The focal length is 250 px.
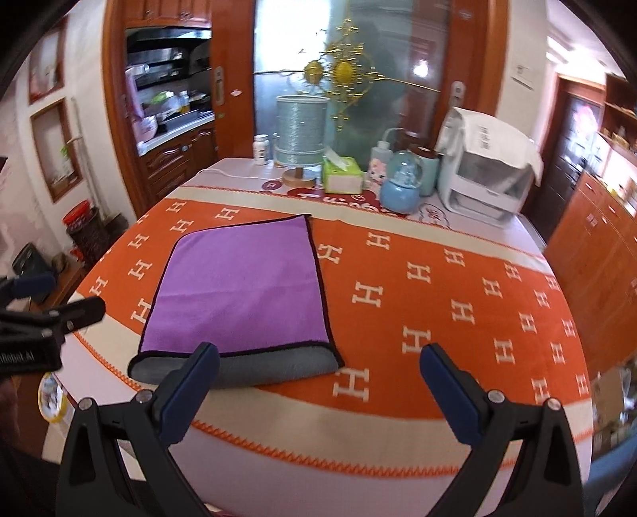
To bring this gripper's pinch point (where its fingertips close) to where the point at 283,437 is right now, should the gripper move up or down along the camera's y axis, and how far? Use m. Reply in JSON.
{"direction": "down", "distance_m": 0.154}

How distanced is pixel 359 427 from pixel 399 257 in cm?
32.2

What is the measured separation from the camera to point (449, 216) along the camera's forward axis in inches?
23.43

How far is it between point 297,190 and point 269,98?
0.403 meters

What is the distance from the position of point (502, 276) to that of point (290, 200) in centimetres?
54.5

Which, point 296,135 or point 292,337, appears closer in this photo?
point 292,337

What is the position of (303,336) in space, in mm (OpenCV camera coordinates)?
(-23, 87, 328)

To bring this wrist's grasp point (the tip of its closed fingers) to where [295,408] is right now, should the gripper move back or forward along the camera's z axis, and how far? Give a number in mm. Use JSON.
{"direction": "forward", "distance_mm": 132}

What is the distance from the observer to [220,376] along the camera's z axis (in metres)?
0.268

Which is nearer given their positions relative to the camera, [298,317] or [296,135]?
[298,317]

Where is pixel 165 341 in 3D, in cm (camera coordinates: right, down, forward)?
(-22.7, 10.1, 29.7)

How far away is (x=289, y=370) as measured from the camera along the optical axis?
0.281 m

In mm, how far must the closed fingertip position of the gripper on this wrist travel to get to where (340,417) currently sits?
188

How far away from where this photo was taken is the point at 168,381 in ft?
0.255

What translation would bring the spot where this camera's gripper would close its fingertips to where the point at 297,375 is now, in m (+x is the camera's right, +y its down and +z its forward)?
(-0.028, 0.089, 0.150)

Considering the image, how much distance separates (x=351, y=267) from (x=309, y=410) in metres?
0.256

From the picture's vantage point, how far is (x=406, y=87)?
55.1cm

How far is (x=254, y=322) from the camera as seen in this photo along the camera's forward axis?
33.8 centimetres

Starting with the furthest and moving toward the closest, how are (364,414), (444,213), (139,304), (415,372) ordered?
1. (444,213)
2. (139,304)
3. (415,372)
4. (364,414)

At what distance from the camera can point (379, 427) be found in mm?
246

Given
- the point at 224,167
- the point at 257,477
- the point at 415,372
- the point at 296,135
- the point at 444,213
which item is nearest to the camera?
the point at 257,477

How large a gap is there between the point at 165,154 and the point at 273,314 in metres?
1.548

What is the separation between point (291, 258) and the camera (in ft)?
1.418

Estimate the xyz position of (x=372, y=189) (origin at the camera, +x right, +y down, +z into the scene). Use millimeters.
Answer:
(151, -240, 656)

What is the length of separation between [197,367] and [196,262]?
370mm

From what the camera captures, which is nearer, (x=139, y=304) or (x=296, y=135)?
(x=139, y=304)

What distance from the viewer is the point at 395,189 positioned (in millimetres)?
544
